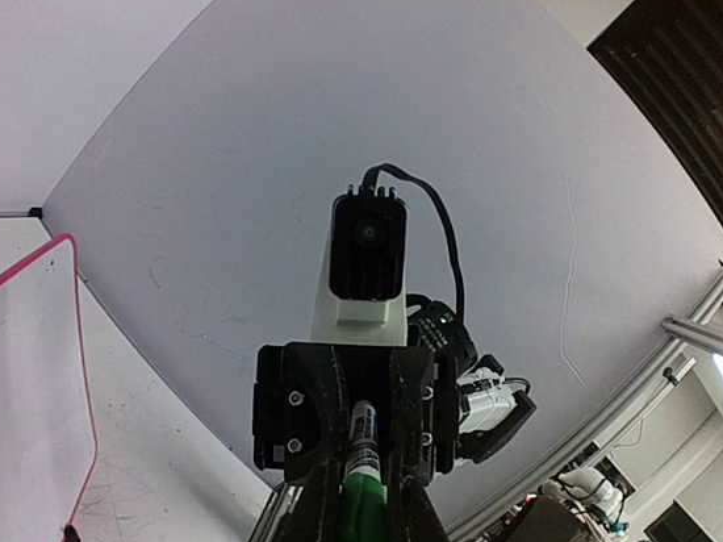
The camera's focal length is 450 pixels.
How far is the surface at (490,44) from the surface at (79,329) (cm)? 74.9 cm
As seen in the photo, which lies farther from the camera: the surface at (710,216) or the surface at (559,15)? the surface at (559,15)
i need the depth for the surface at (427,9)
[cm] 68.6 cm
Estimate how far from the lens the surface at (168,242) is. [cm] 76.1 cm
